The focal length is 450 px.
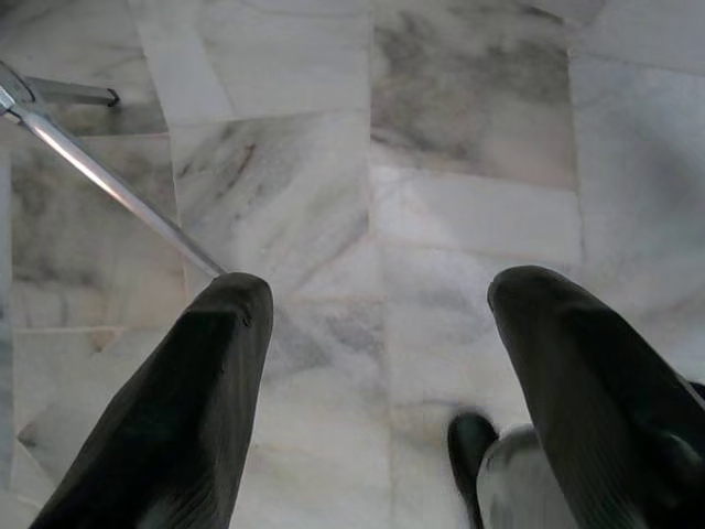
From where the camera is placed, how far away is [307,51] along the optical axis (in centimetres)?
77.6

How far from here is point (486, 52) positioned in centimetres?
71.6

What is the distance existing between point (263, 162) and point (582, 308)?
0.709m

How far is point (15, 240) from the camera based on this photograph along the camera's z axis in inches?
31.54

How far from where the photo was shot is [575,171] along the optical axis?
0.664 meters

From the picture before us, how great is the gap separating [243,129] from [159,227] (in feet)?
0.882

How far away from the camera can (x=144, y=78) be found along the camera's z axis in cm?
81.8

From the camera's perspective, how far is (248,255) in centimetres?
69.9

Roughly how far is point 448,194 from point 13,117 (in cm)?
54.0

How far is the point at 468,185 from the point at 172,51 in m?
0.610

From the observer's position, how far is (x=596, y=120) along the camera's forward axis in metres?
0.675

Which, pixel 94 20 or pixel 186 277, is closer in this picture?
pixel 186 277

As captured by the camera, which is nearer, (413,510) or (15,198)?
(413,510)

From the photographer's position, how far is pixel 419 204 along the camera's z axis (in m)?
0.679

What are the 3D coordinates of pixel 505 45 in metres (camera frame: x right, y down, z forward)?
(0.239, -0.362, 0.714)

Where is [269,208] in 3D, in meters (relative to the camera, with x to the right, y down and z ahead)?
(-0.144, -0.094, 0.711)

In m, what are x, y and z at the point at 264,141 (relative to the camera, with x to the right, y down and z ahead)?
(-0.158, -0.212, 0.742)

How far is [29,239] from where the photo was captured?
0.797 m

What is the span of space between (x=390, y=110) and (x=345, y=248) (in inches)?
9.49

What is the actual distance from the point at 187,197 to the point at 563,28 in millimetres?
678

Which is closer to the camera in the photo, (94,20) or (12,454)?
(12,454)
